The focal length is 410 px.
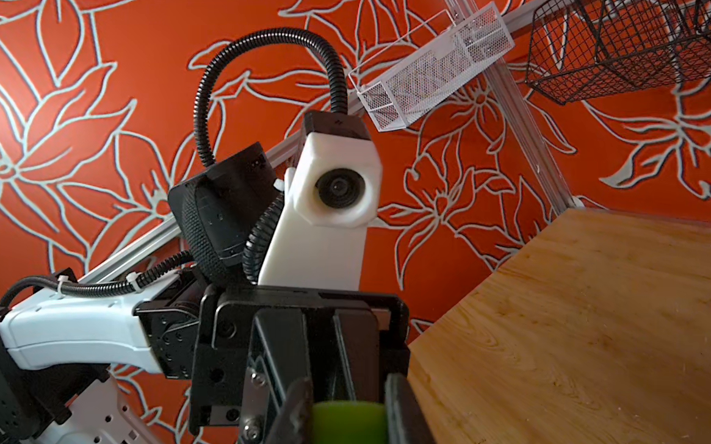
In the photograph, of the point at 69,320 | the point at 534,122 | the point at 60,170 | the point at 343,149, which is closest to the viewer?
the point at 343,149

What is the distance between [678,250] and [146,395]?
0.901m

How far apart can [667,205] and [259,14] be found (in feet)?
2.561

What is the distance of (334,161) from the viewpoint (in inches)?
6.89

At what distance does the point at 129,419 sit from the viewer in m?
0.461

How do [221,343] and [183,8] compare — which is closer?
[221,343]

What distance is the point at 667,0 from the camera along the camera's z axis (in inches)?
19.20

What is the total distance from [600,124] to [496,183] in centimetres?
23.3

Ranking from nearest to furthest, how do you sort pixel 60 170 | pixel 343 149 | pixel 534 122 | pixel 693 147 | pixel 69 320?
pixel 343 149, pixel 69 320, pixel 693 147, pixel 60 170, pixel 534 122

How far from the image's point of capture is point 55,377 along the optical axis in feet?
1.392

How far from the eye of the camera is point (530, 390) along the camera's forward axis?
0.579 metres

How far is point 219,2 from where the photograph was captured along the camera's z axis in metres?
0.698

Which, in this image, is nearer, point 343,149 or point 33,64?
point 343,149

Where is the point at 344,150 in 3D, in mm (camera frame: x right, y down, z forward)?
(-5, -30, 179)

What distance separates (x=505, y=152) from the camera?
35.20 inches

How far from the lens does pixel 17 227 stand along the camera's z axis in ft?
2.191

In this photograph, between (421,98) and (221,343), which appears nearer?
(221,343)

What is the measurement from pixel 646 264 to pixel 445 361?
342 mm

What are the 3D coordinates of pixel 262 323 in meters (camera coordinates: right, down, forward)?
(-0.040, 0.039, 0.182)

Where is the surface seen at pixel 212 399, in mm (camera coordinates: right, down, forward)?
(-67, 75, 201)

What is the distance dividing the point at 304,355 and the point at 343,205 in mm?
61

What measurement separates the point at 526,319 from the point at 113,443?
58.3cm

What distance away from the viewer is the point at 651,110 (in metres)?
0.624
